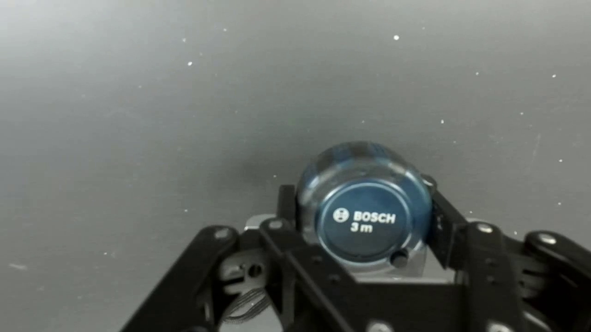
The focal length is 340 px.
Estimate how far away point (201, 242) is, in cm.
10.9
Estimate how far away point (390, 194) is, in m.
0.142
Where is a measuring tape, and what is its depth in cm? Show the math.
Location: (364, 209)
Edges: (307, 166), (423, 246)
Apparent size = √((423 - 307)² + (246 - 166)²) = 141 px
Actual size ≈ 6.2 cm
Depth = focal length · actual size / apparent size = 340 · 6.2 / 141 = 15.0 cm
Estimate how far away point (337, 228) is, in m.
0.147
